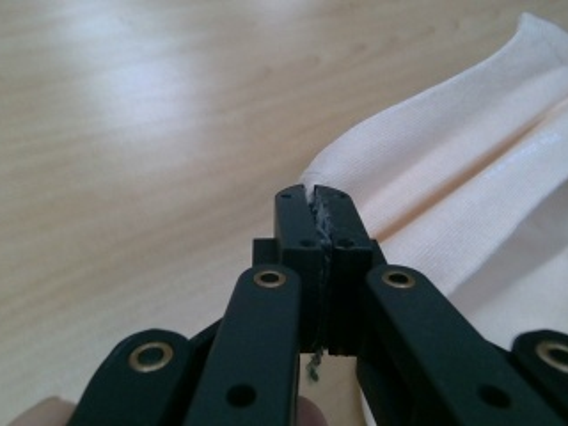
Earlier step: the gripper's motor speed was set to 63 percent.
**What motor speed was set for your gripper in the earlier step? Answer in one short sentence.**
The gripper's motor speed was set to 63 percent.

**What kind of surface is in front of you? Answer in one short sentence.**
It is a smooth, light brown surface with a wood-grain look.

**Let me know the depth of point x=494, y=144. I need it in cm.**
15.7 centimetres, roughly.

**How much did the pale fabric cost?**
I can't tell from the photo.

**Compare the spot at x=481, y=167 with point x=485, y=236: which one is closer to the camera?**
The nearer one is point x=485, y=236.

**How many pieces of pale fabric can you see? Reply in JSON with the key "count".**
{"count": 1}

